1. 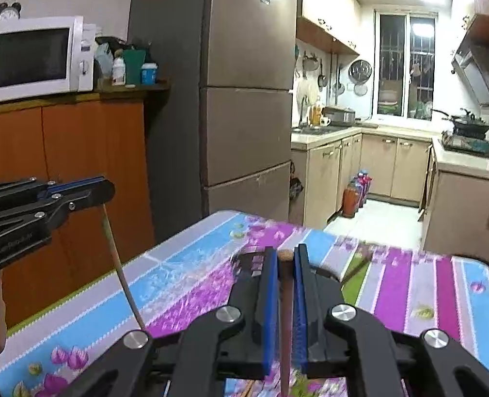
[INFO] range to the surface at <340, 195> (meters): 2.598
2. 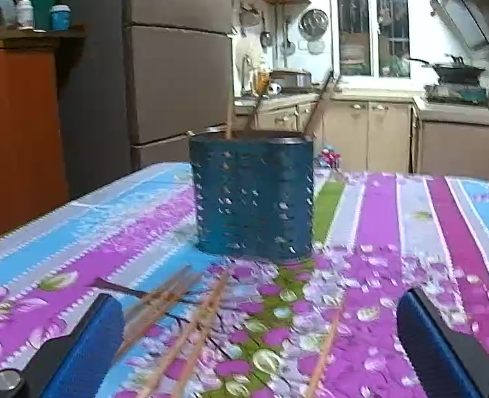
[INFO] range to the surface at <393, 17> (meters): 3.244
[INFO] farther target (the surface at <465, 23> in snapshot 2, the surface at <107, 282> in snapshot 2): surface at <465, 23> in snapshot 2
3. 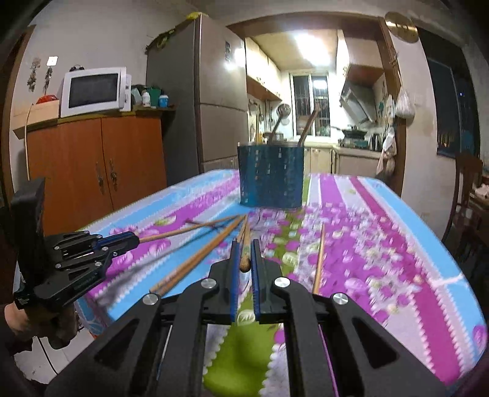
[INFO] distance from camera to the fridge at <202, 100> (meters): 0.939
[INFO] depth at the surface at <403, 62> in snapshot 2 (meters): 3.331
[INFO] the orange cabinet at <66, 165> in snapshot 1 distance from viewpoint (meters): 0.834
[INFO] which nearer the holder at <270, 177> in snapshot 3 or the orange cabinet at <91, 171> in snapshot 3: holder
